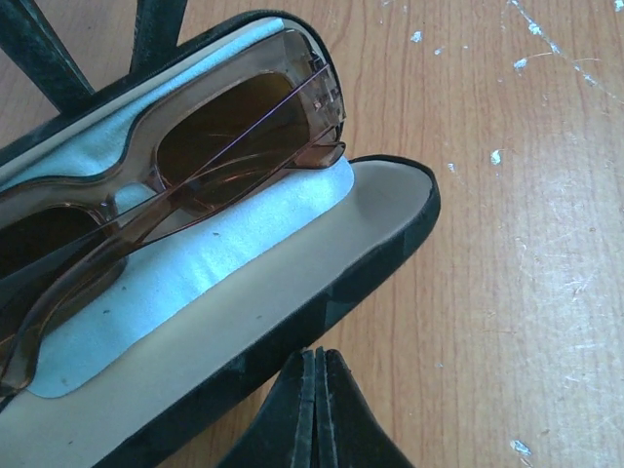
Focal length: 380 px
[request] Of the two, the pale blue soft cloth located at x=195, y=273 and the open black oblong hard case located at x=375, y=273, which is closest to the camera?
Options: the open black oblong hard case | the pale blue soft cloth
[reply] the open black oblong hard case
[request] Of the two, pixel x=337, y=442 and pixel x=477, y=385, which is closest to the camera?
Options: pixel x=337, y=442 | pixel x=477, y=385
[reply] pixel x=337, y=442
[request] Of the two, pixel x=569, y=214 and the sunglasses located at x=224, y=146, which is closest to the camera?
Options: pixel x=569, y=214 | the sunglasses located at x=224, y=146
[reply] the sunglasses located at x=224, y=146
